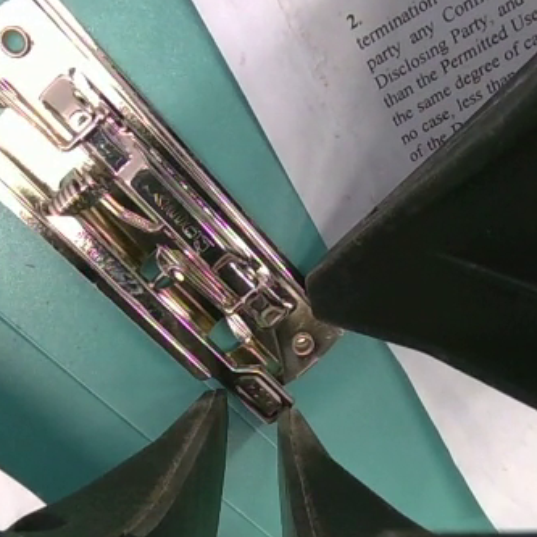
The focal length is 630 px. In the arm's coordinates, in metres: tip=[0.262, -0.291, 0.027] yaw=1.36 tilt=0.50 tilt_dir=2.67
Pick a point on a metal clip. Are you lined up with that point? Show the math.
Metal clip: pixel (31, 108)
Going straight down, the gripper lands at: (240, 410)
Offset right in the picture ≈ -0.040 m
Offset up in the picture ≈ 0.070 m
Picture right, in the arm's axes = (cos(yaw), sin(yaw)) = (cos(1.36), sin(1.36)) = (0.209, 0.978)
Picture up, in the arm's axes = (-sin(yaw), cos(yaw)) = (-0.978, 0.209)
Move = offset right * picture right + offset up * picture up = -0.040 * (0.209, 0.978) + 0.070 * (-0.978, 0.209) = (-0.077, -0.024) m
Goal = tip + move = (0.262, -0.291) + (-0.077, -0.024) = (0.185, -0.315) m
Distance to move = sqrt((-0.077)^2 + (-0.024)^2) = 0.081 m
Lined up (within 0.02 m)? 0.081 >= 0.02, so no
